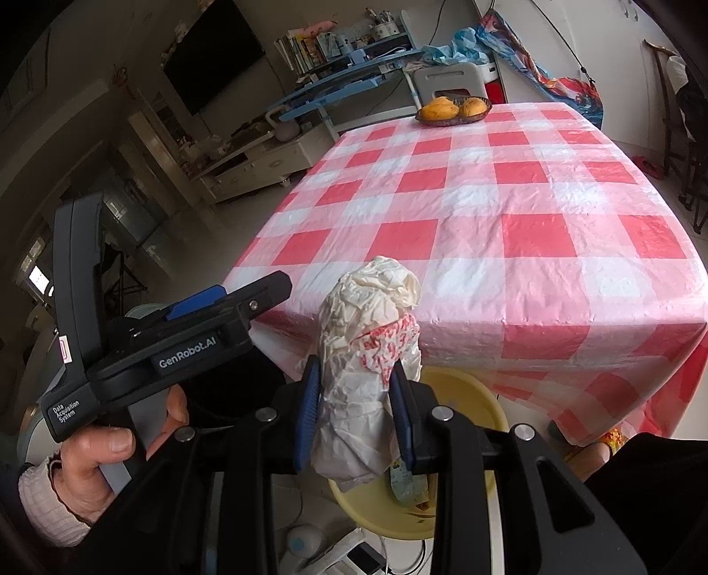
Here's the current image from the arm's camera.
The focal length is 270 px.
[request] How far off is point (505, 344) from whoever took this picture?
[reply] Around 5.9 in.
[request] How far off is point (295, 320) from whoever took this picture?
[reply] Around 8.8 in.
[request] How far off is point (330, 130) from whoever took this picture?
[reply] Around 57.0 in.
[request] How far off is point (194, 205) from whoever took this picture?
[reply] Around 125.4 in.
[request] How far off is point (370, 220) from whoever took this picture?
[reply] Around 10.4 in.
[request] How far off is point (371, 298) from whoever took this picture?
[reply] Around 4.7 in.
